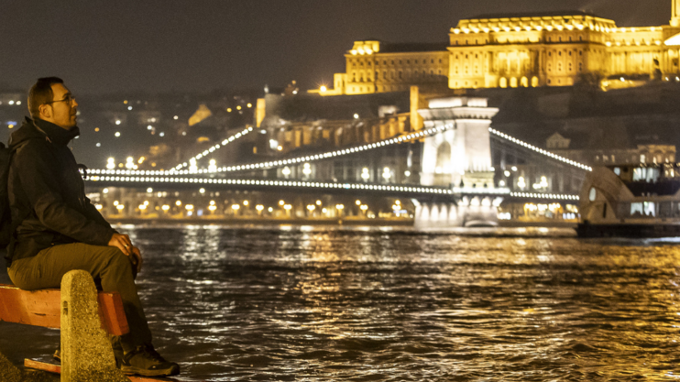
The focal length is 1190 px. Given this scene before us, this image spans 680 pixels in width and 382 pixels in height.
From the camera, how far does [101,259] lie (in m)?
5.47

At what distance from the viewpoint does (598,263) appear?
3025 cm

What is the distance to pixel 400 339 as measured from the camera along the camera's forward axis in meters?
10.2

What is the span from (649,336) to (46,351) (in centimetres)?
519

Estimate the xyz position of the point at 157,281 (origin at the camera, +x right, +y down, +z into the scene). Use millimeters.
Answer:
(-3189, 1582, 20595)

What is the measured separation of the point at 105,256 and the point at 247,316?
7.41m

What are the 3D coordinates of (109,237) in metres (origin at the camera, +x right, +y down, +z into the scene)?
(-1.05, 0.21, 5.38)

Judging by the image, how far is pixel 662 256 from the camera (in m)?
36.3

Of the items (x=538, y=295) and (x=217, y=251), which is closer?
(x=538, y=295)

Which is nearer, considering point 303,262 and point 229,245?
point 303,262

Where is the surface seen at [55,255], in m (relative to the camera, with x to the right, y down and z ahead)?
(-1.34, 0.30, 5.53)

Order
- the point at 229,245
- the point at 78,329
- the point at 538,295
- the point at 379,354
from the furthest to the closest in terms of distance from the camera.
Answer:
the point at 229,245
the point at 538,295
the point at 379,354
the point at 78,329

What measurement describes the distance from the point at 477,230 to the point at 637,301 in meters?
63.9

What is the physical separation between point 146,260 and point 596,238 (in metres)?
31.2

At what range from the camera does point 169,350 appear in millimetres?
9333

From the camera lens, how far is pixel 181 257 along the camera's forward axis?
110 feet

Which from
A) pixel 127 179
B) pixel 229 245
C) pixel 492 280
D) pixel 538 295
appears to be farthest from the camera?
pixel 127 179

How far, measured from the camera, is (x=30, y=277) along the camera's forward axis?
18.5 ft

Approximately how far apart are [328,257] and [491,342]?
2356 centimetres

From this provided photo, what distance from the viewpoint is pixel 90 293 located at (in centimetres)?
532

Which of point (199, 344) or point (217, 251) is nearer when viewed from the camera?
point (199, 344)

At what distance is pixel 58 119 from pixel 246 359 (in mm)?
3378

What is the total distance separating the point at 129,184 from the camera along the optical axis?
65.7 metres
